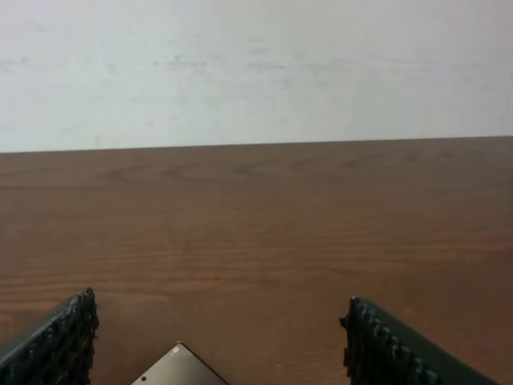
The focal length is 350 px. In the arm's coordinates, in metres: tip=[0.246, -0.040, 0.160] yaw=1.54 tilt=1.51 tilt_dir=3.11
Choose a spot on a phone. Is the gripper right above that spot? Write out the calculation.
Phone: at (182, 364)
Going straight down, the gripper lands: below the image
Gap right in the image ≈ -0.023 m
Gap up in the image ≈ 0.092 m
Image right, in the arm's axes = (cos(yaw), sin(yaw)) = (cos(1.54), sin(1.54)) = (0.031, 1.000)
Image up, in the arm's axes = (-sin(yaw), cos(yaw)) = (-1.000, 0.031)
Move = gap right × image right + gap up × image up = -0.023 × (0.031, 1.000) + 0.092 × (-1.000, 0.031) = (-0.093, -0.020) m
New position = tip + move = (0.246, -0.040) + (-0.093, -0.020) = (0.153, -0.060) m
Distance to move = √((-0.093)² + (-0.020)²) = 0.095 m
Lined up (within 0.02 m)? 0.095 ≥ 0.02, so no
